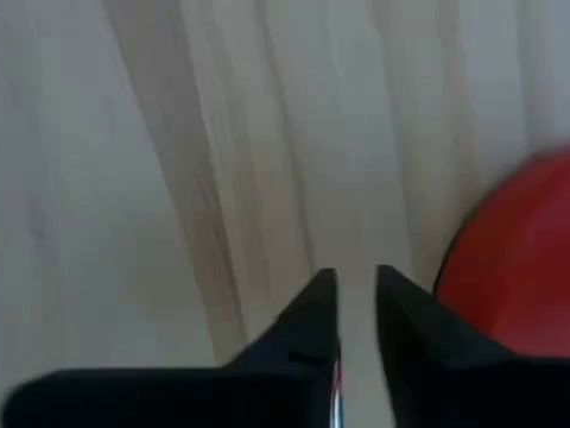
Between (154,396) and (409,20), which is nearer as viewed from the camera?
(154,396)

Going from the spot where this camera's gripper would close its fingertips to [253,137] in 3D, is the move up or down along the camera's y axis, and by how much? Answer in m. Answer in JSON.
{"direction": "up", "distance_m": 0.043}

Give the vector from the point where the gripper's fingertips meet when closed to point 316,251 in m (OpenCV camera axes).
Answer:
(-0.007, -0.006, 0.022)

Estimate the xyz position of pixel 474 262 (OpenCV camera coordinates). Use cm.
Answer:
(6.0, 1.5, 11.9)

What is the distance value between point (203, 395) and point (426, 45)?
126 millimetres

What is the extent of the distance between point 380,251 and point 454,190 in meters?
0.033

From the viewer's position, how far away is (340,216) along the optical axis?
5.11 inches

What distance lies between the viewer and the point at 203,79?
0.400 ft

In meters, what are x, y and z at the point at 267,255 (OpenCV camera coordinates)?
(-0.006, 0.014, 0.130)

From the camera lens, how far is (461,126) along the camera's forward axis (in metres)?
0.129

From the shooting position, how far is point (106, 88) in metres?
0.121

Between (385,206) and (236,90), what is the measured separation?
0.061 m

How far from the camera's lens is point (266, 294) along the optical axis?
13.1 cm

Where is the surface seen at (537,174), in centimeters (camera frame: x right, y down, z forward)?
(8.5, -1.3, 12.4)

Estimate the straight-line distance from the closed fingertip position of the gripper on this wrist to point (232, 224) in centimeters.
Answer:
4.3

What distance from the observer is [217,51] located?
0.398ft

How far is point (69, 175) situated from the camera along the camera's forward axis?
0.404 ft

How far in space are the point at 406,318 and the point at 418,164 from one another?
72mm

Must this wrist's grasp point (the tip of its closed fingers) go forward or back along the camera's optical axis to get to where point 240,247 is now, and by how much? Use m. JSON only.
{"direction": "forward", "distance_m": 0.021}

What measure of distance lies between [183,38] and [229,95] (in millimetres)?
22

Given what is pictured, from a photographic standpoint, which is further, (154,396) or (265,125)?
(265,125)

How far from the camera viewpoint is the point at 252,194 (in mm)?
127

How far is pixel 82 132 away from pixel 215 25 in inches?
2.05

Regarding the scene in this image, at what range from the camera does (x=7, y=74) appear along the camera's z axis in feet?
0.390
